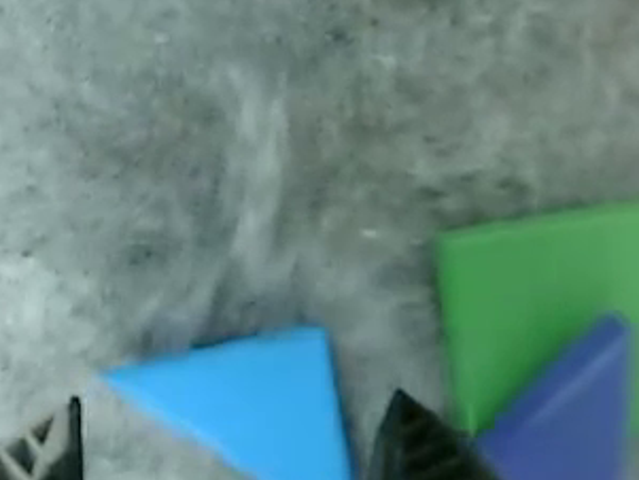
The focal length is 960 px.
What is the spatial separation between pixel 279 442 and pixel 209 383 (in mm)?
14

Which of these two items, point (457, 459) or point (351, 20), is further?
point (351, 20)

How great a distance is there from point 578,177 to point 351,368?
0.04 metres

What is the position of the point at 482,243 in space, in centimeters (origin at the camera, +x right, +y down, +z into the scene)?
(2.3, 0.1, 14.1)

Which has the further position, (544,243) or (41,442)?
(544,243)

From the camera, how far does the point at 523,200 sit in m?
0.15

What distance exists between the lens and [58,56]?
136 millimetres

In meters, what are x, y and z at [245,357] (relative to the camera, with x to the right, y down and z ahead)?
(-0.010, 0.017, 0.137)

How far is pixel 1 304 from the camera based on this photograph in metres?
0.14

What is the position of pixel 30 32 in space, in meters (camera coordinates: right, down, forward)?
(-0.041, -0.030, 0.135)

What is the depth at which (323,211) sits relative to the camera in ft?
0.47

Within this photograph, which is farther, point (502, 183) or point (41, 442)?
point (502, 183)

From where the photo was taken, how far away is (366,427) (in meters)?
0.15

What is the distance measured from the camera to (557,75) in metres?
0.15

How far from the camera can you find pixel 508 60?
14.6 centimetres

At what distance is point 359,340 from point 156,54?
52 mm

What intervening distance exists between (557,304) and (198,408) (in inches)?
2.08

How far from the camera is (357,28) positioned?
0.465ft

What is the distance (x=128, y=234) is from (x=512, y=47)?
0.06m

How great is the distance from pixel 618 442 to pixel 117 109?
0.08 meters

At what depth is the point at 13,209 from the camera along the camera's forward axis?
0.14 meters
